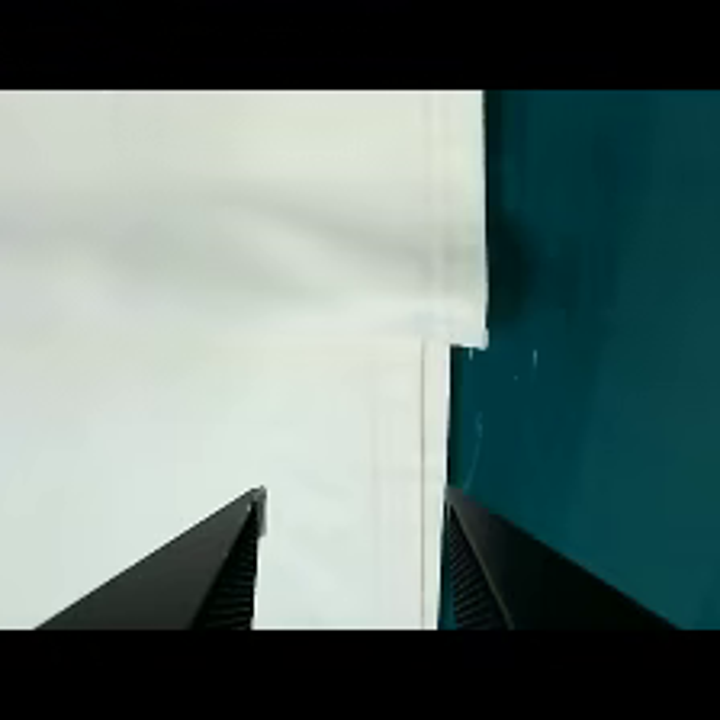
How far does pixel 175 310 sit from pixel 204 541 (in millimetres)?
189

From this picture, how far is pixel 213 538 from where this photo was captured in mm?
137

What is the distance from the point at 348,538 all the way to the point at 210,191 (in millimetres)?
161

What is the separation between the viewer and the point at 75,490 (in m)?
0.35

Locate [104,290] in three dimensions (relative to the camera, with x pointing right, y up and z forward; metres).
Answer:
(-0.088, 0.046, 0.310)

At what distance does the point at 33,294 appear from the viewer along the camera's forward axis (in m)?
0.32

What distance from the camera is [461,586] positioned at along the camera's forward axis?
16.7cm

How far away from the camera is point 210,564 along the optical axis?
0.413 ft

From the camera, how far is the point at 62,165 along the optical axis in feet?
0.97

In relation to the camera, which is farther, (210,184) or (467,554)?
(210,184)

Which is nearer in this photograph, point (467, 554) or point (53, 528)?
point (467, 554)

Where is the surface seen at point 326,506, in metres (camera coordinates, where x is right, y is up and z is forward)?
(0.006, -0.047, 0.328)

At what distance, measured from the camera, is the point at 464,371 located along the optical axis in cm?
29.5

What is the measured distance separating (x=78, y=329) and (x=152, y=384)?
0.129 ft

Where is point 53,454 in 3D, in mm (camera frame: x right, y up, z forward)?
(-121, -26, 343)

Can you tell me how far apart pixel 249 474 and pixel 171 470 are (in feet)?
0.12

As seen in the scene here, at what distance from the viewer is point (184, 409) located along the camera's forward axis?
32.4 centimetres

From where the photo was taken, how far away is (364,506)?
325 millimetres

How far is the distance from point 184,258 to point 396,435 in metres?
0.11

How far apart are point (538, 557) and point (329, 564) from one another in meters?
0.22
